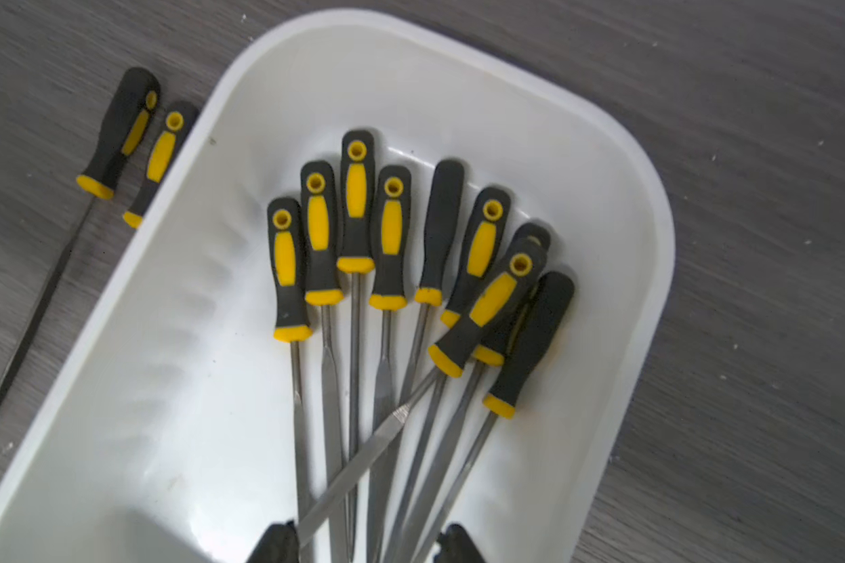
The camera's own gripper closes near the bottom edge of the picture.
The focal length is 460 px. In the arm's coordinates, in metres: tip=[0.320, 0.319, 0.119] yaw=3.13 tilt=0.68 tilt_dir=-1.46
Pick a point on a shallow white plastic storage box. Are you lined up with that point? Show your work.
Shallow white plastic storage box: at (146, 486)
Going straight down, the gripper lands at: (397, 467)
Offset right in the image ~ -0.108 m
Offset up in the image ~ -0.009 m
Image right, in the arm's axes = (cos(yaw), sin(yaw)) = (cos(3.13), sin(3.13)) = (-1.000, 0.012)
Image up, in the arm's axes = (-sin(yaw), cos(yaw)) = (-0.012, -1.000)
Move = offset right * image right + offset up * image up = -0.108 * (-1.000, 0.012) + (-0.009) * (-0.012, -1.000) = (0.108, 0.008) m
Goal = tip + move = (0.320, 0.319) + (0.108, 0.008) = (0.428, 0.327) m
Distance to move = sqrt(0.108**2 + 0.008**2) = 0.108 m
Lined up (within 0.02 m)? 0.108 >= 0.02, so no
